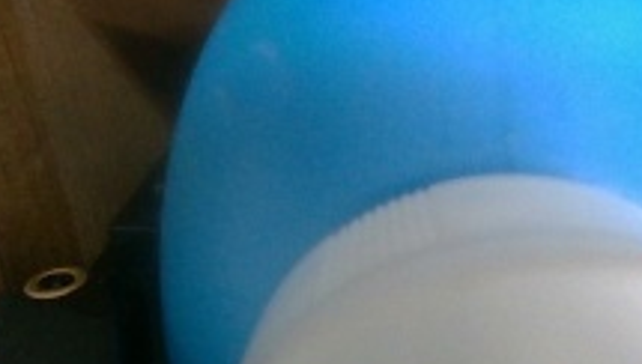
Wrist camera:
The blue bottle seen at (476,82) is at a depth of 7 cm.
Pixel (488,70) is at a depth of 7 cm.
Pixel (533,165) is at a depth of 7 cm.
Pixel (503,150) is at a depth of 7 cm.
